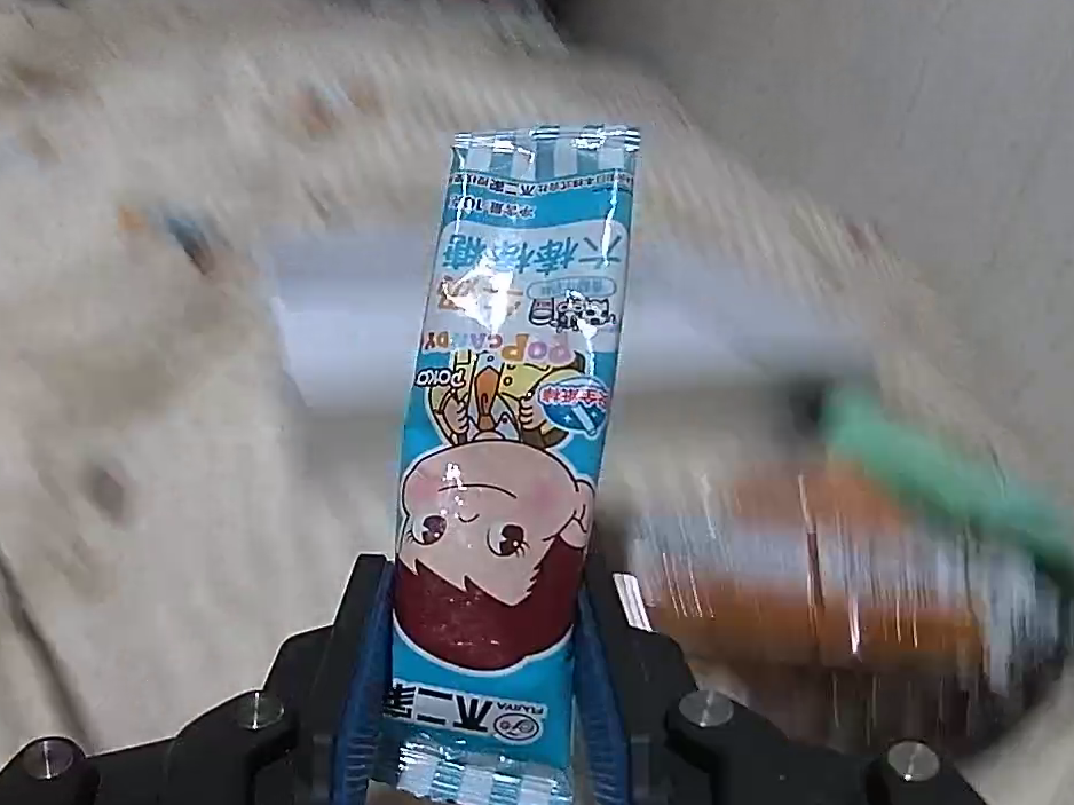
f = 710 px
Can you estimate how wide the blue Pop Candy packet actually is? Tell me briefly.
The blue Pop Candy packet is approximately 3.4 centimeters in width.
Give me the range from the camera to the blue Pop Candy packet. Tell me briefly.
The blue Pop Candy packet lies at roughly 12.0 centimeters from the camera.
